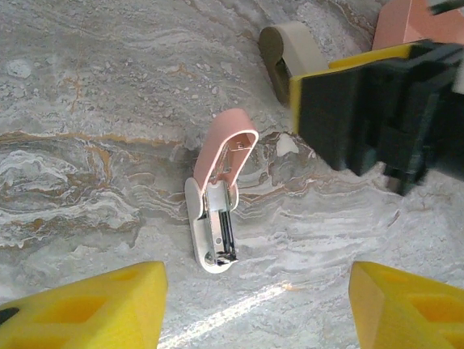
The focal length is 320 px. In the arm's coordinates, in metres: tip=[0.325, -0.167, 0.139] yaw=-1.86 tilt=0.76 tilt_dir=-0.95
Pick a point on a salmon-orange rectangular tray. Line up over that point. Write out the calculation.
Salmon-orange rectangular tray: pixel (402, 15)
Where the gripper would land: (158, 237)
Error right in the picture ≈ 0.201 m
Error up in the picture ≈ 0.190 m
Picture right, in the arm's axes = (cos(yaw), sin(yaw)) = (cos(-1.86), sin(-1.86)) = (-0.285, -0.958)
Picture up, in the arm's axes = (-sin(yaw), cos(yaw)) = (0.958, -0.285)
Move = error right * picture right + error up * picture up = 0.201 * (-0.285, -0.958) + 0.190 * (0.958, -0.285) = (0.125, -0.247) m
Target = tip + move = (0.325, -0.167) + (0.125, -0.247) = (0.450, -0.414) m
Distance to move = sqrt(0.125^2 + (-0.247)^2) = 0.277 m
Lined up before moving (within 0.02 m)? 0.277 >= 0.02, so no
